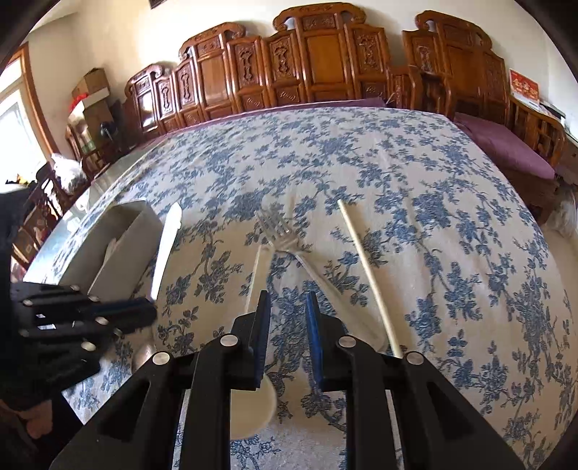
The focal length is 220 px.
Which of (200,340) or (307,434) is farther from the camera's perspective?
(200,340)

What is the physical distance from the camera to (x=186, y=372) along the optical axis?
0.062 m

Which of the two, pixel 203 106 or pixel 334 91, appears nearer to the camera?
pixel 334 91

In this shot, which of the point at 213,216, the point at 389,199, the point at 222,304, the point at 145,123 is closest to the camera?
the point at 222,304

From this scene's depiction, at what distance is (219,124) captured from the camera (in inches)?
25.23

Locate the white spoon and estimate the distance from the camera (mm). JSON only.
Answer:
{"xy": [253, 408], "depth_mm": 124}

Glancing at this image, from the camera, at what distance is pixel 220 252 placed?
0.764 feet

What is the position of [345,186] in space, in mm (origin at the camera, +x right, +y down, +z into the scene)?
(74, -73, 271)

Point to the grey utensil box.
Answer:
(119, 235)

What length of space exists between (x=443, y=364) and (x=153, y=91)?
2.041 m

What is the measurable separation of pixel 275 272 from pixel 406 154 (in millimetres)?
286

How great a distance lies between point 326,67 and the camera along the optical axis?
913 millimetres

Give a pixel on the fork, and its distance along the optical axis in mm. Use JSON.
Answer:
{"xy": [278, 231], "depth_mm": 237}

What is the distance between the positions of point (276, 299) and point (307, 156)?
0.250 m

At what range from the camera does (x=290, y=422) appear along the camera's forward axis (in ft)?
0.373

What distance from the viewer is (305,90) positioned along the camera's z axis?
3.359 ft

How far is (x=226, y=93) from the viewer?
44.58 inches

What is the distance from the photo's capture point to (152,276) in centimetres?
22.8

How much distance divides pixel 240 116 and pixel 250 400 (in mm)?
1308

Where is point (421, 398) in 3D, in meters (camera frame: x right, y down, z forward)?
(0.041, 0.047, 0.047)

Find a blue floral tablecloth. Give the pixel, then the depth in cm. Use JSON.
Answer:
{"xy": [451, 202], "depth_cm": 21.8}
